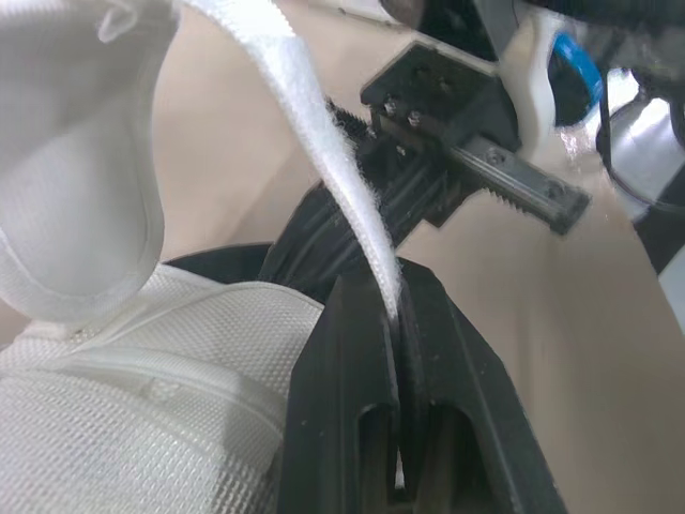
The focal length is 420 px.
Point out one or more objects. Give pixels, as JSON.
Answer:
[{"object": "loose white hook-and-loop strap", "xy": [320, 138]}]

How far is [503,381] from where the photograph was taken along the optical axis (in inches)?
2.43

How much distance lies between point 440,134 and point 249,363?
81 mm

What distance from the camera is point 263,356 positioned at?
0.297ft

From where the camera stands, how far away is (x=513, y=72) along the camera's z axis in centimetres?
12.5

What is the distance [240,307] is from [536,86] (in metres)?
0.108

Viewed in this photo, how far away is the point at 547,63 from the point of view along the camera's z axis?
0.127 m

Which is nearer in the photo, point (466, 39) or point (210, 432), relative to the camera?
point (210, 432)

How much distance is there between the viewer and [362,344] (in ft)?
0.208

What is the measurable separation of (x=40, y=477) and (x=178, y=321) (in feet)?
0.139

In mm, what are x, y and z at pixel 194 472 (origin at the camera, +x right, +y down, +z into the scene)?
(-24, 34, 66)

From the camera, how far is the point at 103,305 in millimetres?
102

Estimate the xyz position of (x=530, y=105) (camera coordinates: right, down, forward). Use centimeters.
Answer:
(5.8, -4.7, 13.2)

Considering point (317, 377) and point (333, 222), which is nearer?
point (317, 377)

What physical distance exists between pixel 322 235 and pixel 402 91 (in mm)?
52

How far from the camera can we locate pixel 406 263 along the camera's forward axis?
0.280 feet

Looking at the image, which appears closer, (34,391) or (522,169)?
(34,391)

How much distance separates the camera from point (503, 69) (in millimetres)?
125
